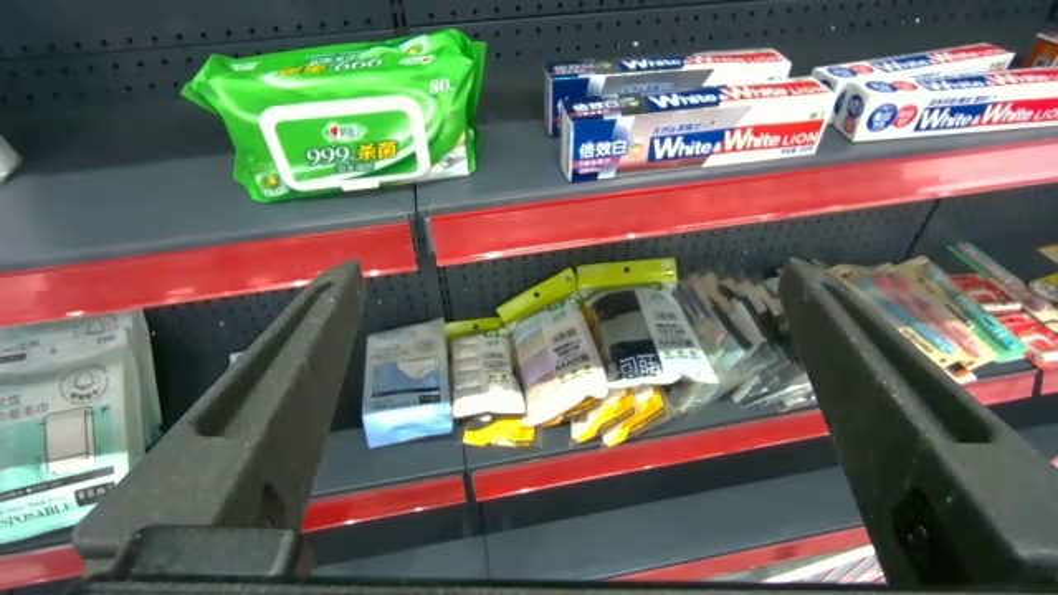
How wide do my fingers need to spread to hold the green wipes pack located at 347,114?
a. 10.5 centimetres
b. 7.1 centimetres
a.

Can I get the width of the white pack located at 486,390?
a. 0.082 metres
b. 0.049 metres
a.

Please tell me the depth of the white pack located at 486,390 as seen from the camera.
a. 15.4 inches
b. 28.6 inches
b.

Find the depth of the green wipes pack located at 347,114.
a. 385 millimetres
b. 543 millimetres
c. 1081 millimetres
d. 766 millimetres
a.

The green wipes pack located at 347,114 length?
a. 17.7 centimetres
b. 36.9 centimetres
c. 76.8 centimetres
a.

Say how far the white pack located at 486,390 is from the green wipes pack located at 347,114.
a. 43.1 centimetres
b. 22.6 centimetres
a.

